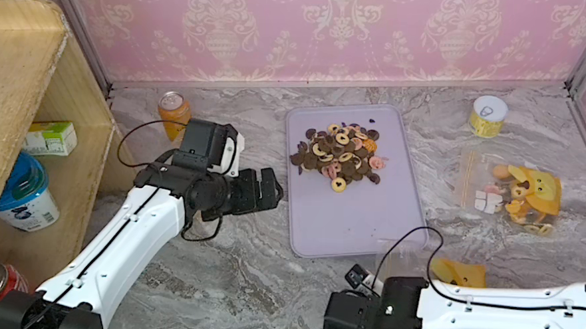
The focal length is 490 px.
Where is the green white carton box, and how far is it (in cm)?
(55, 138), 79.1 cm
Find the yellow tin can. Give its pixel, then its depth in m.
(487, 114), 1.099 m
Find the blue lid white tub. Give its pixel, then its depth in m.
(25, 204), 0.683 m
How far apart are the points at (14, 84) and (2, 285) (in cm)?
25.1
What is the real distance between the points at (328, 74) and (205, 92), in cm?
30.9
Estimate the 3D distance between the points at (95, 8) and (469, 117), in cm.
87.9
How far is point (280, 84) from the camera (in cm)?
125.3
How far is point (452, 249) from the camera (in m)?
0.957
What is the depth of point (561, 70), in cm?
125.0
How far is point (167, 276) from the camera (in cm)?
92.1
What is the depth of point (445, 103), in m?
1.199
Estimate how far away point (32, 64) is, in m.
0.661
